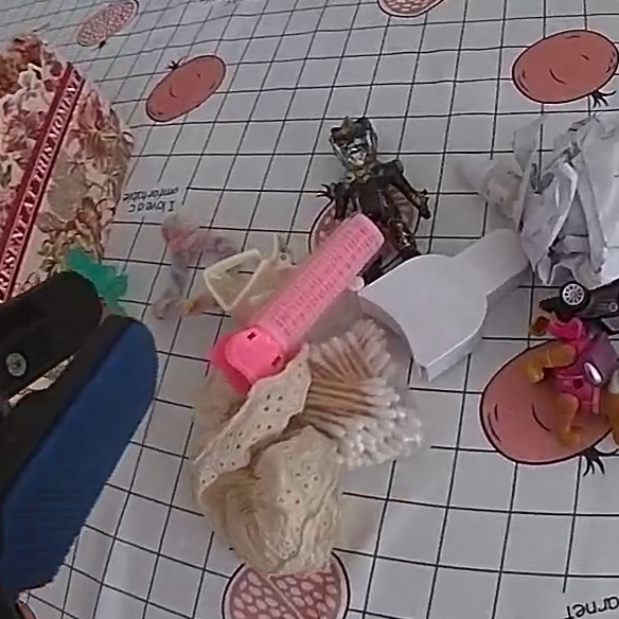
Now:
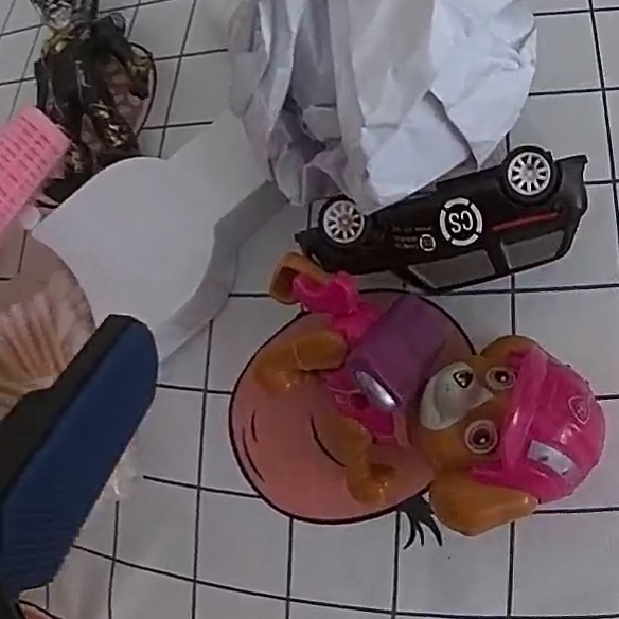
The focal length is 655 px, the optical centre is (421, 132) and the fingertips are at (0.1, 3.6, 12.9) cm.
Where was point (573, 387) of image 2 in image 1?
out of view
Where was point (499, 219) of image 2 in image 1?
out of view
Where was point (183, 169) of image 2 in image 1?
[462, 263]
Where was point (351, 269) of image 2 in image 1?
[577, 317]
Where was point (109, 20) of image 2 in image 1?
[394, 164]
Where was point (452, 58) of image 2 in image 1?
out of view
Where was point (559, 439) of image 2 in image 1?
out of view
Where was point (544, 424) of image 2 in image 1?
out of view
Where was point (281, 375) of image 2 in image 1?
[535, 371]
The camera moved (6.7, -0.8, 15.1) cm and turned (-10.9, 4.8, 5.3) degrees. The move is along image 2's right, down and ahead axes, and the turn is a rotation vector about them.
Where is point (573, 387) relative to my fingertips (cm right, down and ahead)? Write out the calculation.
Match in image 1: out of view, so can't triangulate
Estimated depth ≈ 12.5 cm
Right of the camera ≈ 3.1 cm
Down from the camera ≈ 5.2 cm
Offset = (right, down, depth) - fingertips = (3.1, 5.2, 12.5) - (0.1, 3.6, 12.9) = (3.0, 1.6, -0.4) cm
Would the fingertips close on that exact spot? maybe
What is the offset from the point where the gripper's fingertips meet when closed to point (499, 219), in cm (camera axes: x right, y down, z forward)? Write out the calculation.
Match in image 1: out of view, so can't triangulate
Estimated depth ≈ 14.7 cm
Right of the camera = (x - centre x) · depth / focal length = (499 - 421) · 14.7 / 655 = 1.8 cm
Down from the camera = (y - centre y) · depth / focal length = (219 - 132) · 14.7 / 655 = 2.0 cm
Offset = (right, down, depth) - fingertips = (1.8, 2.0, 14.7) - (0.1, 3.6, 12.9) = (1.7, -1.6, 1.8) cm
Would the fingertips close on that exact spot? no
